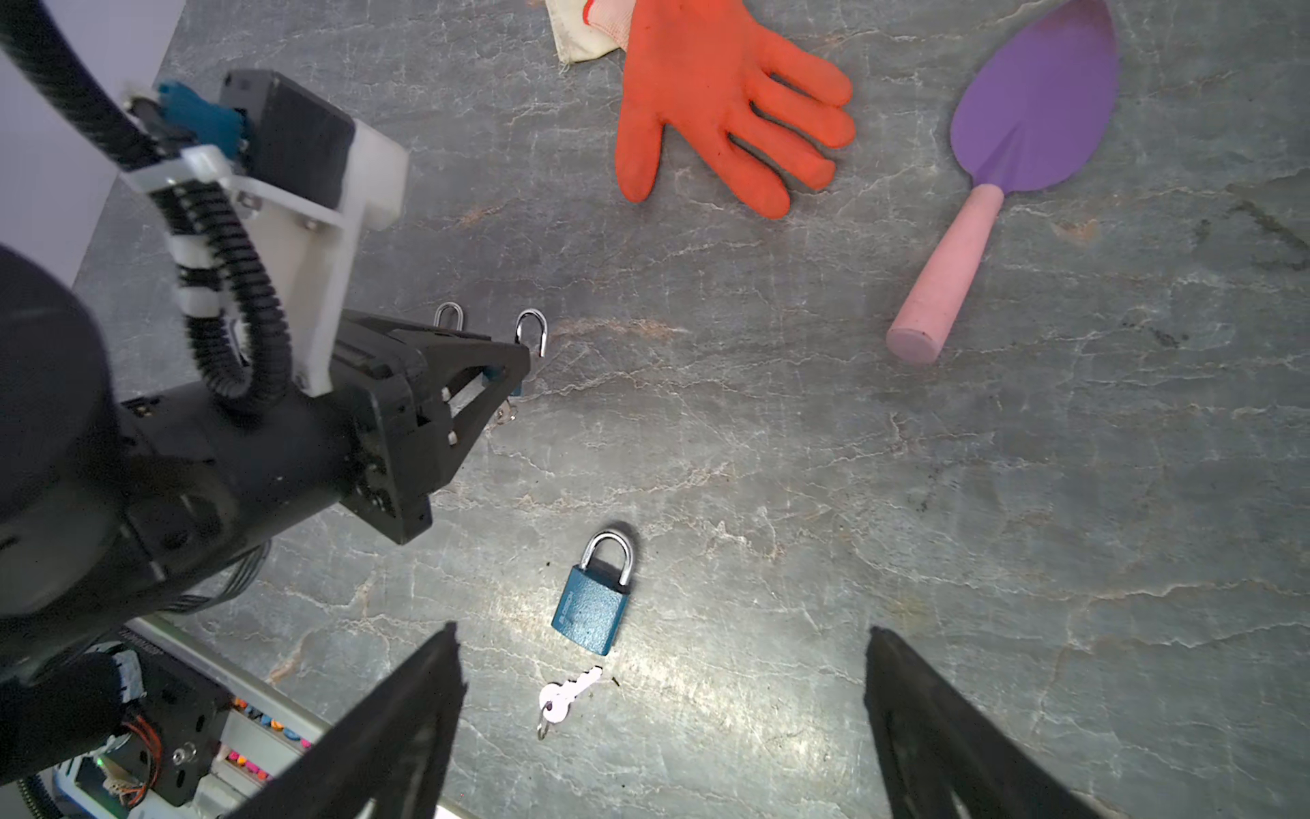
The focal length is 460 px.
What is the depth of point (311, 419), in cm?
16.4
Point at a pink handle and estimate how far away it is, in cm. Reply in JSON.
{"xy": [921, 328], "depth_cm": 22.1}
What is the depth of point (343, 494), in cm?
18.0
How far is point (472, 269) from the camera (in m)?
0.335
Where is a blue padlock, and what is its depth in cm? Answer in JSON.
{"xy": [593, 601], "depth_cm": 26.3}
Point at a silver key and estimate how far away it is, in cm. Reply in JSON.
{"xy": [557, 697], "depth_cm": 27.3}
